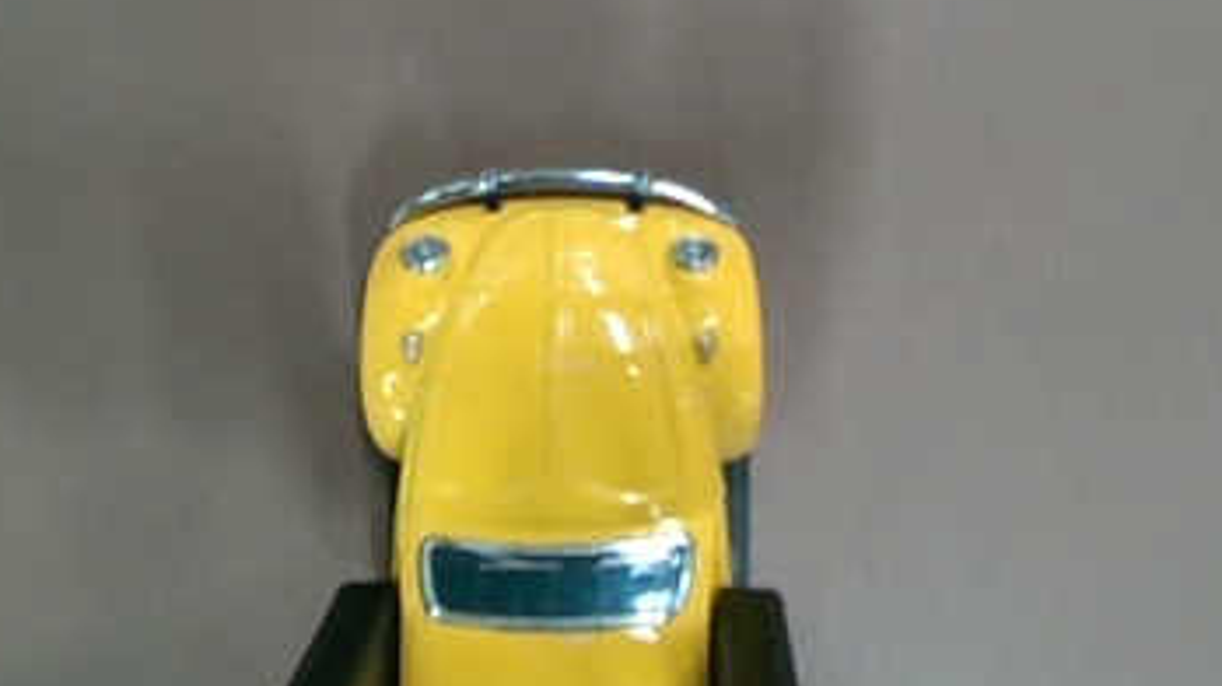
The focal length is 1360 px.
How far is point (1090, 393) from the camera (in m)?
0.179
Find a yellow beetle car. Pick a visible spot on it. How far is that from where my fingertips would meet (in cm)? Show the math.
Where the fingertips would meet: pixel (567, 666), depth ≈ 16.4 cm
Yellow beetle car: pixel (558, 316), depth ≈ 14.6 cm
Ahead = object depth - fingertip depth = 14.6 - 16.4 = -1.8 cm
Right of the fingertips ≈ 0.0 cm
Down from the fingertips ≈ -4.4 cm
Straight-line distance = √(ahead² + right² + down²) = √((-1.8)² + 0.0² + (-4.4)²) = 4.8 cm
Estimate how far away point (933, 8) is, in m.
0.170
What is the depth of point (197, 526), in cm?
17.6
